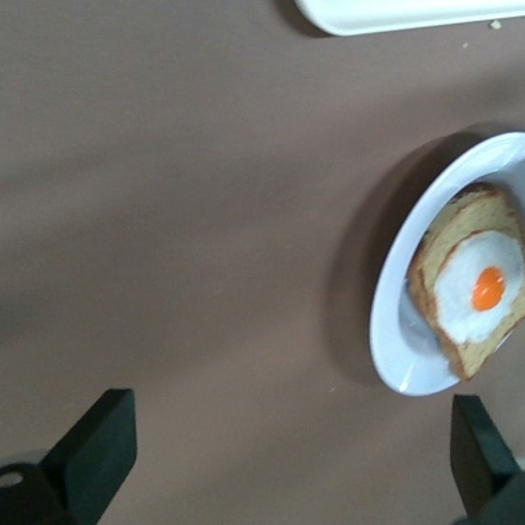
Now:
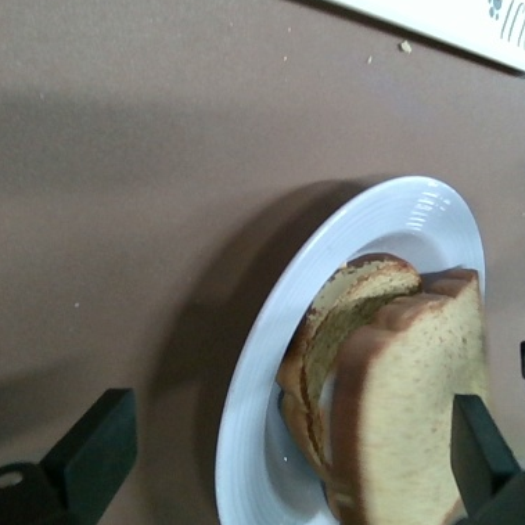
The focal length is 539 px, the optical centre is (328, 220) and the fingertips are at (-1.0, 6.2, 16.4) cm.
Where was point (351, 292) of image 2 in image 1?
[453, 218]
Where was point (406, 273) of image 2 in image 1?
[496, 198]
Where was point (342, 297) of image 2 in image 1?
[447, 221]
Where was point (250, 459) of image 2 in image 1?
[390, 324]
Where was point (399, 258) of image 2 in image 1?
[492, 186]
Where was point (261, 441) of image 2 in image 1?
[396, 315]
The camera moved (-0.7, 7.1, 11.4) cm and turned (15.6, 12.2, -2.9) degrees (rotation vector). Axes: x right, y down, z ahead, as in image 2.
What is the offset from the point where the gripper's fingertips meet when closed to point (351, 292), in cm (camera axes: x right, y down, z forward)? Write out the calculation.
Match in image 1: (453, 218)
Lens distortion: small
Corrected for the turn = (453, 218) rotated by (-15.6, -12.2, 2.9) degrees = (334, 370)
Parallax in y = 370 − 292 = 78 px
Pixels from centre = 370 − 220 = 150 px
Depth = (focal length × move down − pixels from centre × move ahead) / parallax = (539 × 7.1 − 150 × 11.4) / 78 = (3826.9 − 1710) / 78 = 2116.9 / 78 = 27.1 cm
Right of the camera = (x − centre x) × depth / focal length = (351 − 328) × 27.1 / 539 = 1.2 cm
Down from the camera = (y − centre y) × depth / focal length = (292 − 220) × 27.1 / 539 = 3.6 cm
Offset = (right, down, depth) − fingertips = (1.2, 3.6, 27.1) − (-1.0, 6.2, 16.4) = (2.2, -2.6, 10.7) cm
If I closed now, would that point be between the fingertips? no
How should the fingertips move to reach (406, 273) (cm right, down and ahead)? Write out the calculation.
Match in image 1: (496, 198)
Lens distortion: small
Corrected for the turn = (496, 198) rotated by (-15.6, -12.2, 2.9) degrees = (376, 351)
Parallax in y = 351 − 273 = 78 px
Pixels from centre = 351 − 220 = 131 px
Depth = (focal length × move down − pixels from centre × move ahead) / parallax = (539 × 7.1 − 131 × 11.4) / 78 = (3826.9 − 1493.4) / 78 = 2333.5 / 78 = 29.9 cm
Right of the camera = (x − centre x) × depth / focal length = (406 − 328) × 29.9 / 539 = 4.3 cm
Down from the camera = (y − centre y) × depth / focal length = (273 − 220) × 29.9 / 539 = 2.9 cm
Offset = (right, down, depth) − fingertips = (4.3, 2.9, 29.9) − (-1.0, 6.2, 16.4) = (5.3, -3.3, 13.5) cm
If I closed now, would that point be between the fingertips? no
